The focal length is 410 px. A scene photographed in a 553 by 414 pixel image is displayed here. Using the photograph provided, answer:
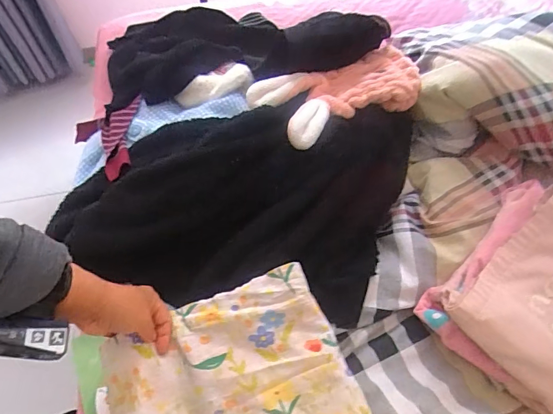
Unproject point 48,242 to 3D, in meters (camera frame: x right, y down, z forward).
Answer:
(-0.210, 0.033, 0.380)

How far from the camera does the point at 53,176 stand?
1.554 m

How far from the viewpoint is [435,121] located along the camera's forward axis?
60.6cm

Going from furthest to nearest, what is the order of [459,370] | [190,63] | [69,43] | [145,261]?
[69,43] > [190,63] > [145,261] > [459,370]

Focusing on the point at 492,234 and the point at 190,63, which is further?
the point at 190,63

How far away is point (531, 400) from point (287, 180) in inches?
14.90

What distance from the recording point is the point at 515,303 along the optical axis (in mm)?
474

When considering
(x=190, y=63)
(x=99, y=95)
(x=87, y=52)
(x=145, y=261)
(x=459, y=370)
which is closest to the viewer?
(x=459, y=370)

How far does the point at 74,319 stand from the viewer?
41.3 cm

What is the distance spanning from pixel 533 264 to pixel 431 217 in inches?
5.34

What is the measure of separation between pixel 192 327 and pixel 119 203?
0.619 ft

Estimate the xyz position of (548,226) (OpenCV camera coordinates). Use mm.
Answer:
(333, 24, 503)

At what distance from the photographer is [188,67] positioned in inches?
28.73

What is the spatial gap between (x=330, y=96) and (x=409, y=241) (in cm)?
23.5

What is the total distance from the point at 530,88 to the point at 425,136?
144mm

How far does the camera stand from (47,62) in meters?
1.418

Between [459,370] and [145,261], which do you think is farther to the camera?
[145,261]

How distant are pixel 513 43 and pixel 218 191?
16.49 inches

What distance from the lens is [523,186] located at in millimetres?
575

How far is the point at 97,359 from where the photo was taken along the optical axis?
527mm

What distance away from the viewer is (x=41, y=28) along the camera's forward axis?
1318 mm

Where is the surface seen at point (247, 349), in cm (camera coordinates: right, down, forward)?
(-3.3, 16.1, 46.5)
